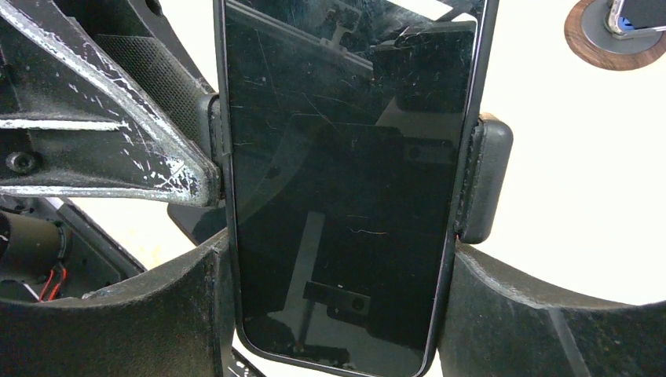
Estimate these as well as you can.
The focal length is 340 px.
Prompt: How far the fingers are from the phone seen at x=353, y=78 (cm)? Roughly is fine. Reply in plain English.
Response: Around 7 centimetres to the phone seen at x=353, y=78.

